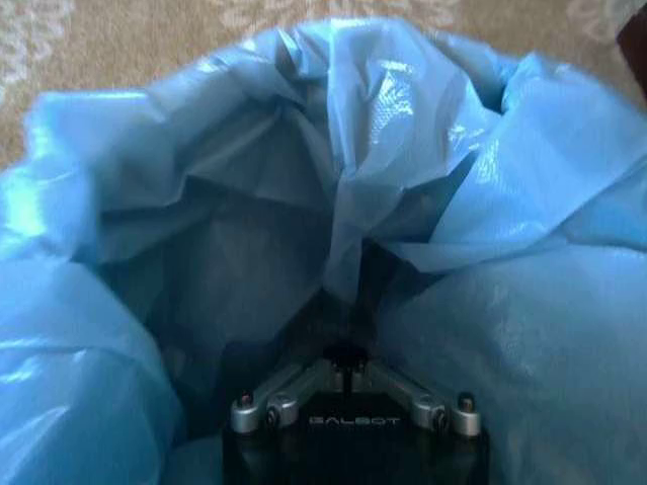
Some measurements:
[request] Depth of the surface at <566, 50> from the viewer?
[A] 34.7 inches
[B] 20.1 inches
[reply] [B] 20.1 inches
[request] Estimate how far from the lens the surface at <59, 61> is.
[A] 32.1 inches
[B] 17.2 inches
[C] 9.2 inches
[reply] [B] 17.2 inches
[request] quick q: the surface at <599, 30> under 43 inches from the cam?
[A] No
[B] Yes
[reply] [B] Yes
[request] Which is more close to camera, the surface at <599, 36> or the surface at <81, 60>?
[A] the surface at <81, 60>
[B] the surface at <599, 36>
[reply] [A] the surface at <81, 60>
